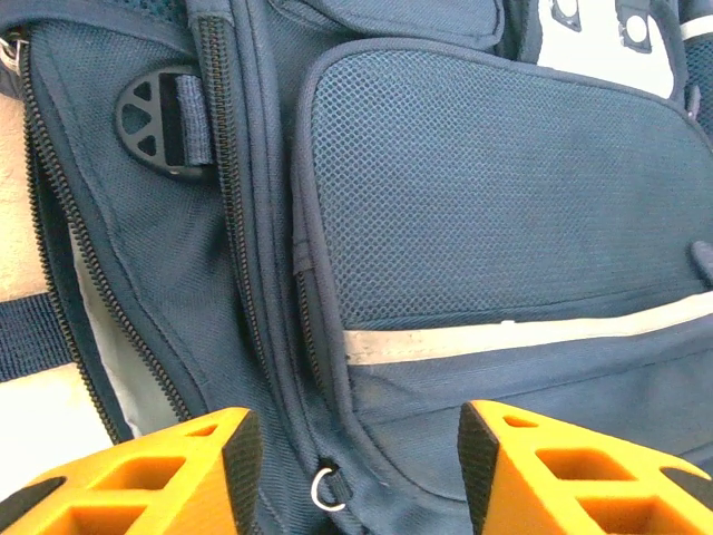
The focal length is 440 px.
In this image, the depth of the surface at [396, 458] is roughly 12.6cm.
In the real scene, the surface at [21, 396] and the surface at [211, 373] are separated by 6.8cm, point to point.
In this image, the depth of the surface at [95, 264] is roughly 10.6cm.
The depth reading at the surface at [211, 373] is 11.5cm.
